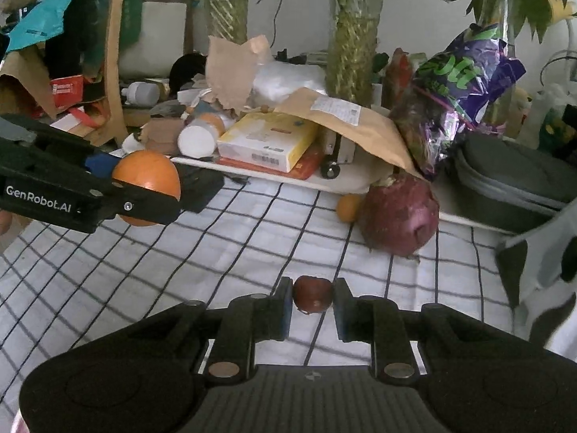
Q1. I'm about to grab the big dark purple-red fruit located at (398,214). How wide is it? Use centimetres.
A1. 7.6 centimetres.

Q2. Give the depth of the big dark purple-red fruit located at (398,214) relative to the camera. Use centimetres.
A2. 24.8 centimetres.

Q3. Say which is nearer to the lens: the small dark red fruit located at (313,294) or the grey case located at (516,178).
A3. The small dark red fruit.

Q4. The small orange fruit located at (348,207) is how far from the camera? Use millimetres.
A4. 310 millimetres.

